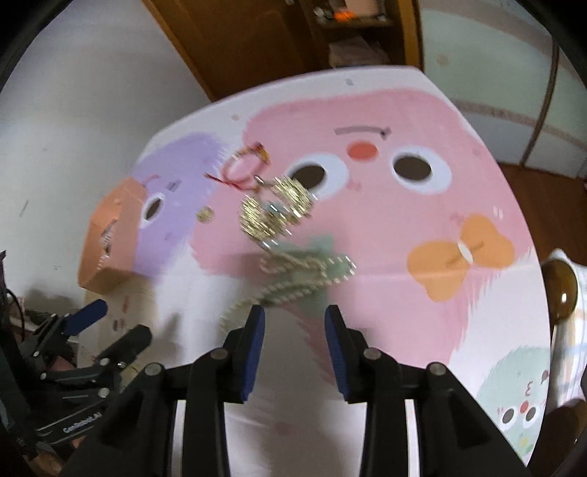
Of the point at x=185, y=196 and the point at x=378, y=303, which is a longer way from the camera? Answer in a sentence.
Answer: Comparing the point at x=378, y=303 and the point at x=185, y=196, the more distant object is the point at x=185, y=196.
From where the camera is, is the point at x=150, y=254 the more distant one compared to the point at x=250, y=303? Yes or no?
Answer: Yes.
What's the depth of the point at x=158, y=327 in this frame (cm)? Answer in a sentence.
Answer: As far as I can tell, the point at x=158, y=327 is 20.6 cm from the camera.
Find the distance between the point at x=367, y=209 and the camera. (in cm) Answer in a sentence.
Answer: The camera's distance to the point at x=367, y=209 comes out to 19.1 cm.
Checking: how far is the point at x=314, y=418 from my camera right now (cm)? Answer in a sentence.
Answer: From the viewpoint of this photo, the point at x=314, y=418 is 13.3 cm away.
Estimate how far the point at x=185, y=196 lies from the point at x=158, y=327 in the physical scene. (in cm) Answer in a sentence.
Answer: The point at x=158, y=327 and the point at x=185, y=196 are 17.9 cm apart.
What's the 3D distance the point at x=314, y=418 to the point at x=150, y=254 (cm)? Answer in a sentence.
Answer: The vector from the point at x=314, y=418 to the point at x=150, y=254 has a length of 27.0 cm.
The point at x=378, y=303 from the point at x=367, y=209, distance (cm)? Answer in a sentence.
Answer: The distance separating the point at x=378, y=303 and the point at x=367, y=209 is roughly 8.4 cm.
